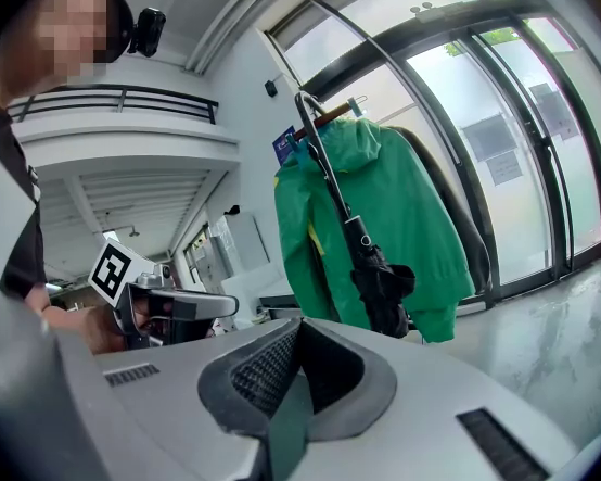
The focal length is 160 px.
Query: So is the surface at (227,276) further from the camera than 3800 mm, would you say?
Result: no
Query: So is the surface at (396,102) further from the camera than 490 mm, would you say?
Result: yes
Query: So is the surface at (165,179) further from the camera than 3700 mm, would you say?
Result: no
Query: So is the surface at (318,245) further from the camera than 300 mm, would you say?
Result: yes
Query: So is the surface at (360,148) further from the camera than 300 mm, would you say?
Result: yes
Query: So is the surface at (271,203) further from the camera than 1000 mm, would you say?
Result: yes
